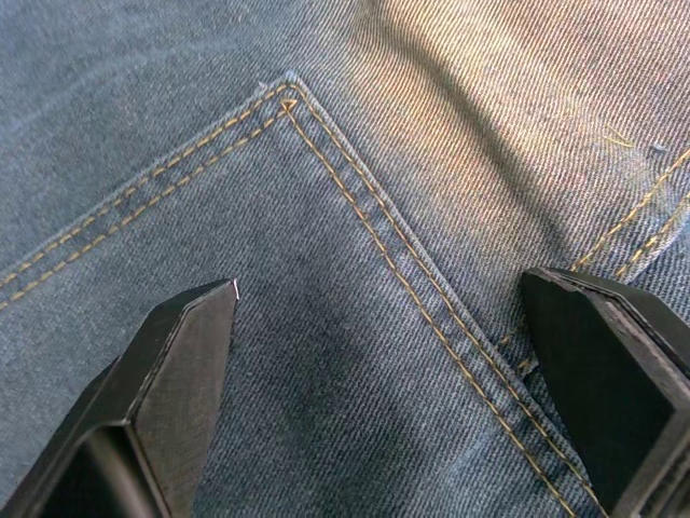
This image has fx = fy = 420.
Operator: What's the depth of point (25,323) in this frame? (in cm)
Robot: 10.7cm.
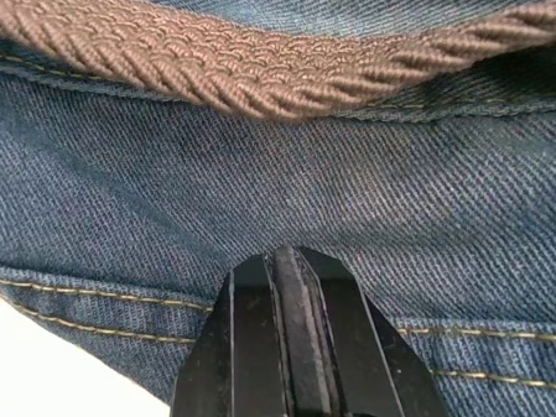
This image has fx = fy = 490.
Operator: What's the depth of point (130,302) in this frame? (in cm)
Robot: 9.8cm.
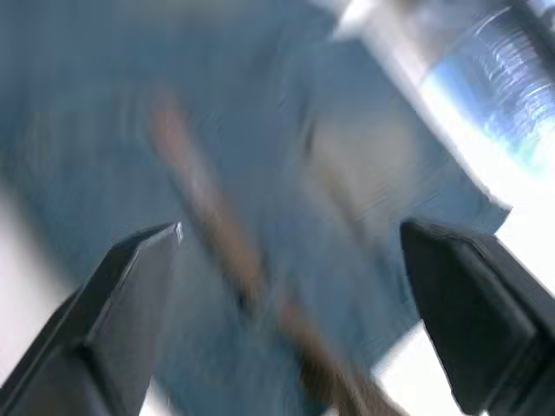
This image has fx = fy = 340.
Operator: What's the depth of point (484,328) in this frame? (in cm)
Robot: 6.4cm.
